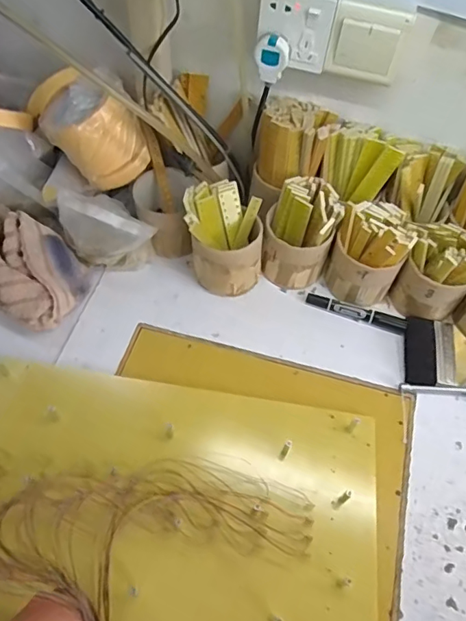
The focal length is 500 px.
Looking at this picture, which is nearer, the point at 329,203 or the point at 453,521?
the point at 453,521

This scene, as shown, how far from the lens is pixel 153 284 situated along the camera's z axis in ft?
2.372

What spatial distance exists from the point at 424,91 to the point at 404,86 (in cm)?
2.6

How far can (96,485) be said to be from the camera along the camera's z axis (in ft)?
1.770

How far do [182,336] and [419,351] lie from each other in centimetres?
32.3

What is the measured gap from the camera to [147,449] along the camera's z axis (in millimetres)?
593

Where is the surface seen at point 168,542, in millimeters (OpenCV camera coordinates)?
(-68, 244, 525)

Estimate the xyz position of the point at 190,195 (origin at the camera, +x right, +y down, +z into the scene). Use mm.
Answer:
(-55, -149, 645)

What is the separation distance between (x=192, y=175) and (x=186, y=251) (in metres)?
0.111

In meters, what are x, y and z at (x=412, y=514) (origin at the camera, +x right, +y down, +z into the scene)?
(0.206, 0.233, 0.570)

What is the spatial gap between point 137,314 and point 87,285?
0.270 feet

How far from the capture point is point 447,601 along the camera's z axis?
0.524 metres

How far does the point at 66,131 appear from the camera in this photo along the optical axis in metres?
0.658

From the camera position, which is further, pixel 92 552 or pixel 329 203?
pixel 329 203

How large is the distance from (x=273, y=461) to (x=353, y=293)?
10.40 inches

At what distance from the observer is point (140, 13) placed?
610mm

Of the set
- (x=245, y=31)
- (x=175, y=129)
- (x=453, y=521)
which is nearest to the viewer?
(x=453, y=521)

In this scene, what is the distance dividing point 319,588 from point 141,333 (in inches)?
14.59

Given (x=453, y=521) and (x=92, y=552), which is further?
(x=453, y=521)

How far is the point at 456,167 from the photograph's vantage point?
680 millimetres

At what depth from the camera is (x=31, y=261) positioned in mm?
657

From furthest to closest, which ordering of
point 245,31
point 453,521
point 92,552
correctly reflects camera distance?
1. point 245,31
2. point 453,521
3. point 92,552

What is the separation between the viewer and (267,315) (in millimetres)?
702
